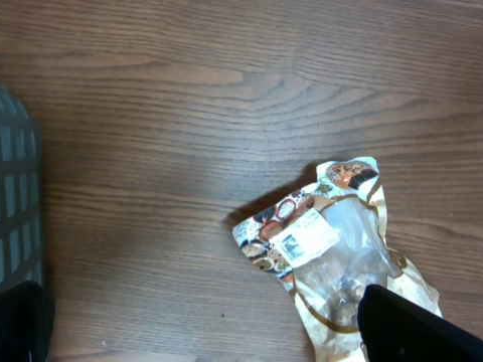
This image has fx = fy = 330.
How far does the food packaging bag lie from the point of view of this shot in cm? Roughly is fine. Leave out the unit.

29

